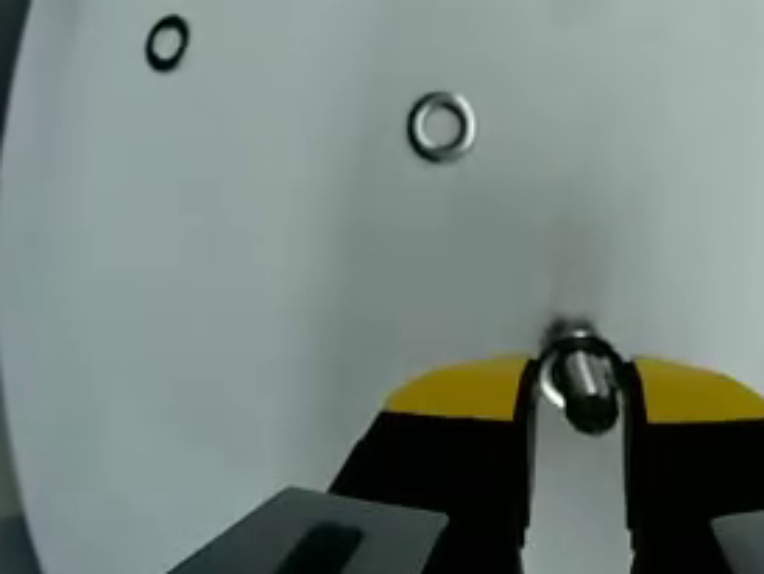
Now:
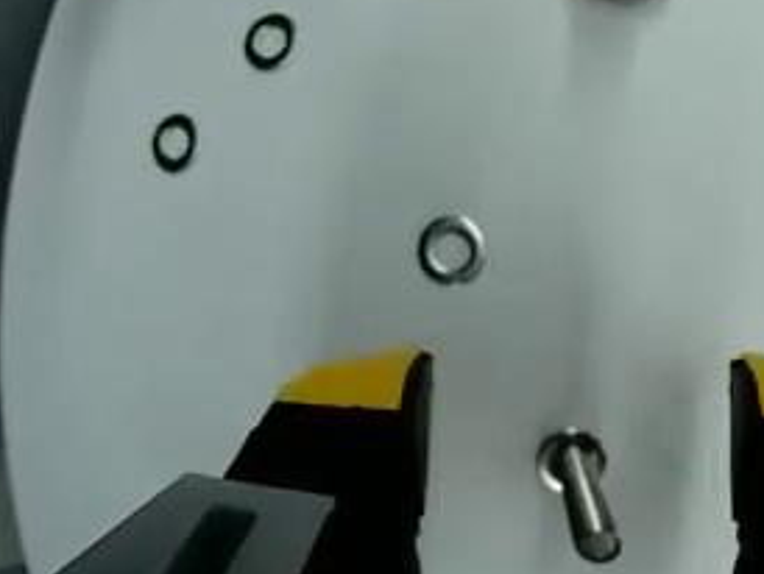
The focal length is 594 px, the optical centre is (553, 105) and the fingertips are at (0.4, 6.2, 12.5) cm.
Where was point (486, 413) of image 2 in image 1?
[479, 304]
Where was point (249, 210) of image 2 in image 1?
[240, 101]
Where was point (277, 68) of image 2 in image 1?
out of view
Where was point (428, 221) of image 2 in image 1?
[417, 97]
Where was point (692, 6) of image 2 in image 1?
out of view
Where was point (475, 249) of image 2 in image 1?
[465, 124]
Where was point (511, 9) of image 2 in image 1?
out of view
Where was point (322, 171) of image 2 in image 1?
[311, 57]
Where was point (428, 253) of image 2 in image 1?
[416, 129]
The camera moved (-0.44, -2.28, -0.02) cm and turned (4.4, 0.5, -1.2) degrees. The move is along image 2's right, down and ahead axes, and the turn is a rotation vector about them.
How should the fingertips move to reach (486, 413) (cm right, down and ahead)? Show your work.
In image 1: (479, 304)
Lens distortion: too large to triangulate
Estimated depth ~ 15.0 cm
Right of the camera ~ -1.9 cm
Down from the camera ~ 8.7 cm
From the fingertips = (right, down, depth) - fingertips = (-1.9, 8.7, 15.0) - (0.4, 6.2, 12.5) = (-2.3, 2.5, 2.5) cm
Would closing now pinch that exact spot? no
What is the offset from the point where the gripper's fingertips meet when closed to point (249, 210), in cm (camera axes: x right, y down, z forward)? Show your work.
In image 1: (240, 101)
Lens distortion: too large to triangulate
Estimated depth ~ 16.1 cm
Right of the camera ~ -9.2 cm
Down from the camera ~ 3.2 cm
From the fingertips = (right, down, depth) - fingertips = (-9.2, 3.2, 16.1) - (0.4, 6.2, 12.5) = (-9.6, -3.0, 3.6) cm
Would closing now pinch that exact spot? no
